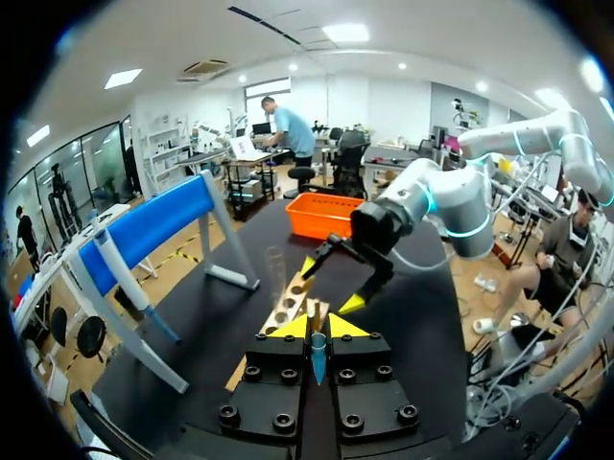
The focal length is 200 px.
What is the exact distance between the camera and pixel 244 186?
8.427 feet

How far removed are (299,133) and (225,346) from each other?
7.569ft

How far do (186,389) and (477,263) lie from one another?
7.681ft

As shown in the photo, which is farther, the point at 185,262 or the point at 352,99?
the point at 352,99

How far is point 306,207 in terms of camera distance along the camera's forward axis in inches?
28.36

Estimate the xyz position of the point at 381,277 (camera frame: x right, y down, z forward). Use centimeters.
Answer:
(10.1, 5.9, 30.8)

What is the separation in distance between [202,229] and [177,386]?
0.333m

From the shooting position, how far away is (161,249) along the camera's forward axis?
1866 millimetres

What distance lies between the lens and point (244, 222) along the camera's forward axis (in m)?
2.310

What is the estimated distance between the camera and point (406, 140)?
4272 millimetres

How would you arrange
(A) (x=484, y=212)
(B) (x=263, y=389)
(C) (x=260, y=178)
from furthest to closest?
(C) (x=260, y=178) → (A) (x=484, y=212) → (B) (x=263, y=389)

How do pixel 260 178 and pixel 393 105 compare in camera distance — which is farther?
pixel 393 105

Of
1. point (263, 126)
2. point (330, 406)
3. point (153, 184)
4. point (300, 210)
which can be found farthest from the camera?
point (263, 126)

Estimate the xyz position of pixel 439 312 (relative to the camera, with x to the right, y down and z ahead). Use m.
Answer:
(0.274, 0.163, 0.377)

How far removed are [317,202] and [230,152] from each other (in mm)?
2395

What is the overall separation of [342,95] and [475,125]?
3.729 metres

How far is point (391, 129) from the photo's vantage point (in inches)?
167.12

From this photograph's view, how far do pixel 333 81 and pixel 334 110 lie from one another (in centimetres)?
82.4

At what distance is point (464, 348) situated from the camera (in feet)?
0.950

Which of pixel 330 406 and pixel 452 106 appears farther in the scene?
pixel 452 106

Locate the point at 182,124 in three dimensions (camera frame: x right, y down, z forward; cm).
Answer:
(-315.4, -272.7, 341.7)

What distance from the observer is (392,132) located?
4.281 m

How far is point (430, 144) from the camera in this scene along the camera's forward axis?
12.325 ft
